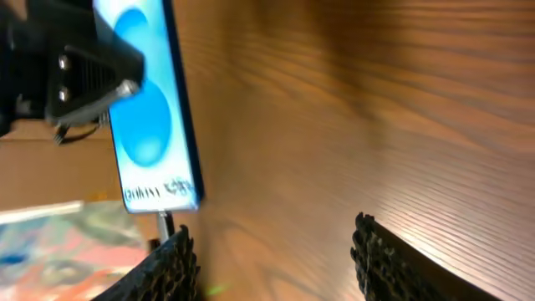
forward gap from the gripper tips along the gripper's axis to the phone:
3 inches
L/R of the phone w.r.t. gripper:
left
